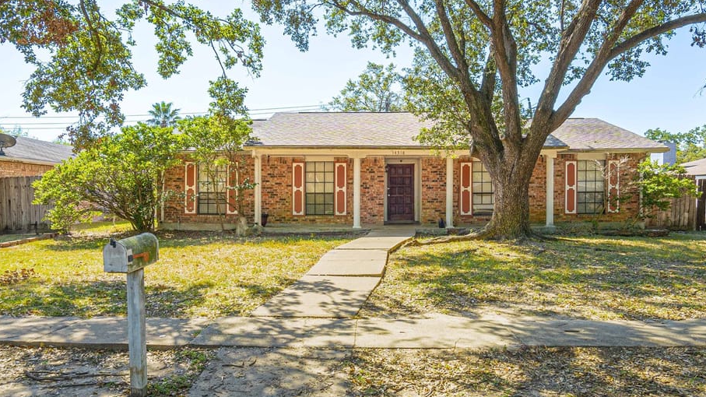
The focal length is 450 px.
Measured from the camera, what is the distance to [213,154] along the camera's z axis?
42.5 ft

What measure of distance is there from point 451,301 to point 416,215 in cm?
991

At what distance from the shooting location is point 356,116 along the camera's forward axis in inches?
692

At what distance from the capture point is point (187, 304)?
18.6ft

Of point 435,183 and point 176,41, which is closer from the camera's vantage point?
point 176,41

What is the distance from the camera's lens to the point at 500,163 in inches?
423

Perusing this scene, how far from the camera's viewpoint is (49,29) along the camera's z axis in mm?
9773

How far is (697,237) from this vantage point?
1204 centimetres

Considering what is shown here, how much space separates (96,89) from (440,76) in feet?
28.4

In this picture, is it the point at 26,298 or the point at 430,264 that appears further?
the point at 430,264

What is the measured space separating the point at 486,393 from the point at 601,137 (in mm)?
13591

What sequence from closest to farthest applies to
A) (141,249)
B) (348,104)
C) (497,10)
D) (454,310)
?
1. (141,249)
2. (454,310)
3. (497,10)
4. (348,104)

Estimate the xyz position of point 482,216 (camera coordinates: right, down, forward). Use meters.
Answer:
(4.32, 0.60, 14.56)

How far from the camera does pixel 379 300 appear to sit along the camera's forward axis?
5651mm

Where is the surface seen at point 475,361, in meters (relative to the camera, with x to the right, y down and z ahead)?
(1.00, 1.30, 3.58)

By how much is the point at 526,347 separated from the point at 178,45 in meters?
10.1

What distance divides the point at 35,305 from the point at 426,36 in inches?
368

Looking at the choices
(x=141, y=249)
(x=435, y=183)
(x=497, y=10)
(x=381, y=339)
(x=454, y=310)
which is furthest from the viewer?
(x=435, y=183)

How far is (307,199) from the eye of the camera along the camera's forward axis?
49.9 ft

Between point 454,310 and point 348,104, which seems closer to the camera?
point 454,310

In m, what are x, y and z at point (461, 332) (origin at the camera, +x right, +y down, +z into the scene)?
(1.05, 1.26, 4.25)

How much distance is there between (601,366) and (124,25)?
1151cm

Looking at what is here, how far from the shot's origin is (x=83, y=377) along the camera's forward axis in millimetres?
3675
